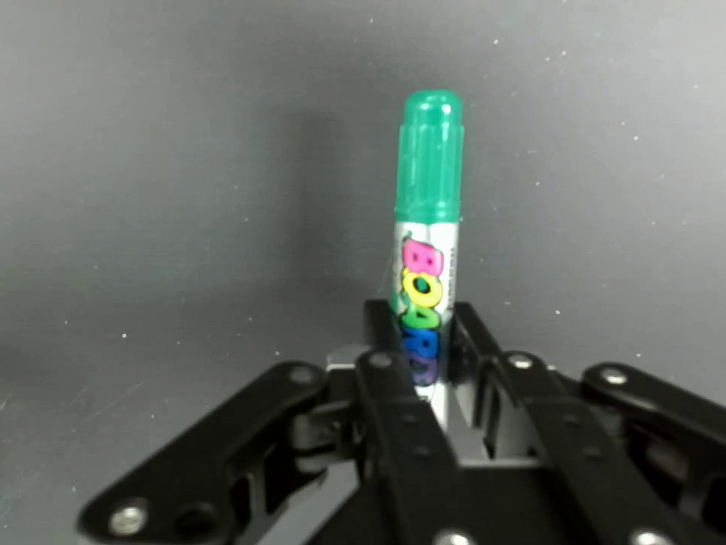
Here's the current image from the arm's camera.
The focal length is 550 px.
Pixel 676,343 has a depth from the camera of 9.0 inches.
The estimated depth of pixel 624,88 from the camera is 7.8 inches.
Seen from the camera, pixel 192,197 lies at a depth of 7.6 inches.
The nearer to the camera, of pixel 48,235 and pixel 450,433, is pixel 48,235.
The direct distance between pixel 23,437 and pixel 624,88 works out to 10.2 inches.
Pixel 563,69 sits 7.6 inches from the camera.
